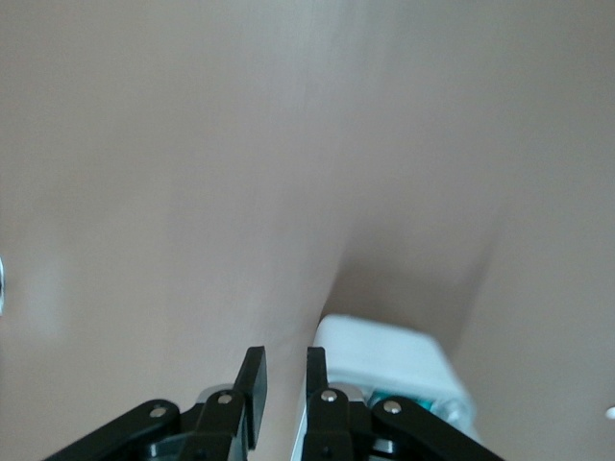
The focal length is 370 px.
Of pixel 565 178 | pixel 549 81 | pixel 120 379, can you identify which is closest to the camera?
pixel 549 81

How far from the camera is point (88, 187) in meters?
0.409

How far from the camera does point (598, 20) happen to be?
13.87 inches

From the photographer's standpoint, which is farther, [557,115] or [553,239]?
[553,239]

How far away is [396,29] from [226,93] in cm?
18.0

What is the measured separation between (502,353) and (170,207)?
42.9cm

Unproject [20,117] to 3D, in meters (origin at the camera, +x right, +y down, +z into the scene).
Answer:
(-0.306, -0.121, 0.390)

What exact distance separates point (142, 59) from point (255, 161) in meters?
0.151

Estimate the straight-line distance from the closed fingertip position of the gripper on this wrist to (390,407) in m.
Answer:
0.067

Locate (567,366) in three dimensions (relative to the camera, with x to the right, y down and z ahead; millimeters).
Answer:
(317, 166, 453)

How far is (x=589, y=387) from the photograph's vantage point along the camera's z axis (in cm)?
46.0

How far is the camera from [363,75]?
372 millimetres

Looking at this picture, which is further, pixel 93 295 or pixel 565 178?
pixel 93 295

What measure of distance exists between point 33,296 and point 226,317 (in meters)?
0.236

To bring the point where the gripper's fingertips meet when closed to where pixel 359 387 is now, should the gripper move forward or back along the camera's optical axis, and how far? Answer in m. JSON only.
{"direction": "forward", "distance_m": 0.170}

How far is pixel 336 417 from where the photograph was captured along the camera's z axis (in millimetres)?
106

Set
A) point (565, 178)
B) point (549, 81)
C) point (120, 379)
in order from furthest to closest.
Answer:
point (120, 379) → point (565, 178) → point (549, 81)

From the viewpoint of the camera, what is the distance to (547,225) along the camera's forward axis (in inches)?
16.01

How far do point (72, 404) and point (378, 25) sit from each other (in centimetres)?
58.7

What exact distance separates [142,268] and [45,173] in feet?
0.479

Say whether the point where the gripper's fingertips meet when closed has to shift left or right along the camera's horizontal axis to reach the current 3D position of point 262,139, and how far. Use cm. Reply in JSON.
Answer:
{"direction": "left", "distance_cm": 3.9}

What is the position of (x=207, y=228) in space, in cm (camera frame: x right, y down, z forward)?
(-11.5, -0.4, 41.7)

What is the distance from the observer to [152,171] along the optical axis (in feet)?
1.324

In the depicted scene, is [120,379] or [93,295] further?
[120,379]

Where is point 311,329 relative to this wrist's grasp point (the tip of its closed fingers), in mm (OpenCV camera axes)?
(13, 58, 282)

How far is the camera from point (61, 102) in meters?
0.385

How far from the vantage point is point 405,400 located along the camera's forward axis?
0.111 meters
